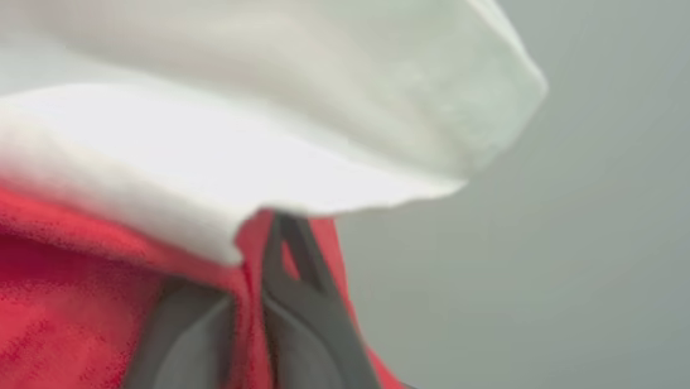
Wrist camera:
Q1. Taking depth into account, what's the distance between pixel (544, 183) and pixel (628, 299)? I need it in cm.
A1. approx. 13.3 cm

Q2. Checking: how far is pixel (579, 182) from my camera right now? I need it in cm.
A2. approx. 58.6 cm

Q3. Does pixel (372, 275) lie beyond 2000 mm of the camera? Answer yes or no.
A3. no

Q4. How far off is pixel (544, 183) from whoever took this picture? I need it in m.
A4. approx. 0.593 m

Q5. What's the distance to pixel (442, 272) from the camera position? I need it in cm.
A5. approx. 66.5 cm

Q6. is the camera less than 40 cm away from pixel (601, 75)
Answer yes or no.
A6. no

